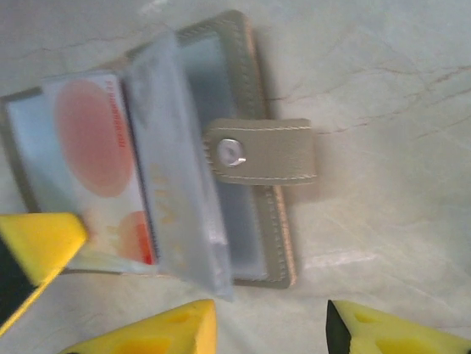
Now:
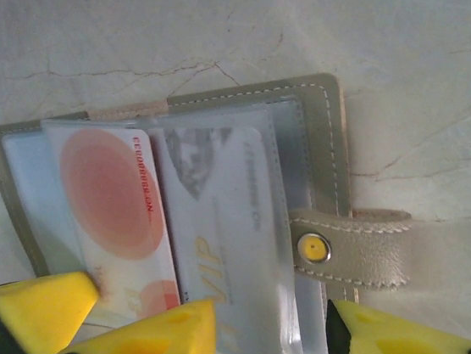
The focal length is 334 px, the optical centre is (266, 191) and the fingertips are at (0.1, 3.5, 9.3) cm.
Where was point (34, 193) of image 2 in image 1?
[33, 148]
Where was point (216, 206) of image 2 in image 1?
[157, 130]
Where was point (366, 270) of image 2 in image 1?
[274, 166]
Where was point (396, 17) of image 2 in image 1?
out of view
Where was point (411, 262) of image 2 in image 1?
[313, 161]
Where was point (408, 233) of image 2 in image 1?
[307, 133]
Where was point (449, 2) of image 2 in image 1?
out of view
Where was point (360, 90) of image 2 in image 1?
[270, 27]
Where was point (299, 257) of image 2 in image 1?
[221, 164]
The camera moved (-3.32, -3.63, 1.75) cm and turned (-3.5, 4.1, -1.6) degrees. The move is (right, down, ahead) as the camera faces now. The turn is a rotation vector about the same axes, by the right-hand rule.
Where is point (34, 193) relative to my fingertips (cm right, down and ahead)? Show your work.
Match in image 1: (33, 148)
Lens distortion: small
Corrected for the turn = (33, 148) rotated by (3.5, -4.1, 1.6) degrees = (-6, 117)
Shift in y = 117 - 193 = -76 px
Pixels from centre = 117 - 191 = -74 px
Depth = (focal length × move down - pixels from centre × move ahead) / shift = (334 × (-3.63) - (-74) × 1.75) / (-76) = (-1212.42 - (-129.5)) / (-76) = -1082.92 / (-76) = 14.2 cm
Right of the camera = (x - centre x) × depth / focal length = (34 - 266) × 14.2 / 334 = -9.9 cm
Down from the camera = (y - centre y) × depth / focal length = (193 - 191) × 14.2 / 334 = 0.1 cm
From the fingertips = (right, down, depth) - fingertips = (-9.9, 0.1, 14.2) - (0.1, 3.5, 9.3) = (-10.0, -3.4, 4.9) cm
Is that point where the fingertips would close? no
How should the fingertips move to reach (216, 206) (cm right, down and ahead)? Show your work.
Match in image 1: (157, 130)
Lens distortion: small
Corrected for the turn = (157, 130) rotated by (3.5, -4.1, 1.6) degrees = (130, 103)
Shift in y = 103 - 206 = -103 px
Pixels from centre = 103 - 191 = -88 px
Depth = (focal length × move down - pixels from centre × move ahead) / shift = (334 × (-3.63) - (-88) × 1.75) / (-103) = (-1212.42 - (-154)) / (-103) = -1058.42 / (-103) = 10.3 cm
Right of the camera = (x - centre x) × depth / focal length = (216 - 266) × 10.3 / 334 = -1.5 cm
Down from the camera = (y - centre y) × depth / focal length = (206 - 191) × 10.3 / 334 = 0.5 cm
From the fingertips = (right, down, depth) - fingertips = (-1.5, 0.5, 10.3) - (0.1, 3.5, 9.3) = (-1.6, -3.0, 1.0) cm
Is that point where the fingertips would close? no
